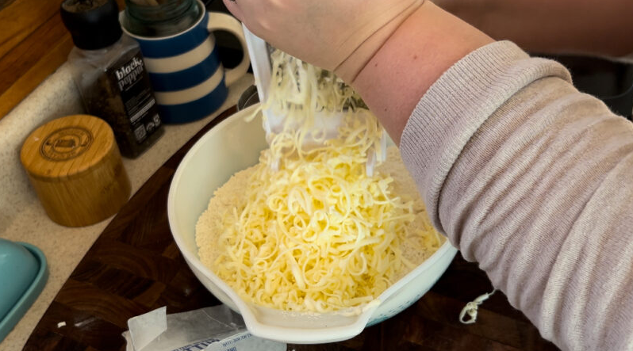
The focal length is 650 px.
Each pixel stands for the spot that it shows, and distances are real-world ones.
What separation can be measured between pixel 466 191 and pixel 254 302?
397 millimetres

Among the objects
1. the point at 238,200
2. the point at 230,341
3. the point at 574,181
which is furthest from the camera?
the point at 238,200

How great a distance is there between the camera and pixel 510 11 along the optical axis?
755 millimetres

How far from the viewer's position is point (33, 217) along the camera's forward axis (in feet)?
3.30

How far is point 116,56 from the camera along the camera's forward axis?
958 millimetres

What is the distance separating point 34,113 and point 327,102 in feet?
1.58

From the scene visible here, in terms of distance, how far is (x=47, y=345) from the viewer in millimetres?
809

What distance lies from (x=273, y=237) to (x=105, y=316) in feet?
0.79

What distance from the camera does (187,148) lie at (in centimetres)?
106

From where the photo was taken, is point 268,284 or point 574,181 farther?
point 268,284

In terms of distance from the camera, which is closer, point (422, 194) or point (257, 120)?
point (422, 194)

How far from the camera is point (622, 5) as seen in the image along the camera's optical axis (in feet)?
2.31

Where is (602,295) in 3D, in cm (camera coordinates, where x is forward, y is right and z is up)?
(41, 18, -7)

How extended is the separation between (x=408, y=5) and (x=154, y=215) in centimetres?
59

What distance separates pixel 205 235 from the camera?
885mm

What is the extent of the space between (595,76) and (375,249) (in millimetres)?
431

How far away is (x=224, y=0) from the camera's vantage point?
56cm

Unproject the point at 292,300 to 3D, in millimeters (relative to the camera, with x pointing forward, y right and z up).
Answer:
(778, -29, -150)

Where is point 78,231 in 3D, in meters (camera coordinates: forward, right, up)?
(0.98, -0.36, -0.08)

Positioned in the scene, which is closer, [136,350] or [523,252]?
[523,252]

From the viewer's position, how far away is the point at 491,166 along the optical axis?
428 mm

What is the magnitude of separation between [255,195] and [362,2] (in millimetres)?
451

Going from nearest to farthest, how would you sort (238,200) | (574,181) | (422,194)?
(574,181) < (422,194) < (238,200)
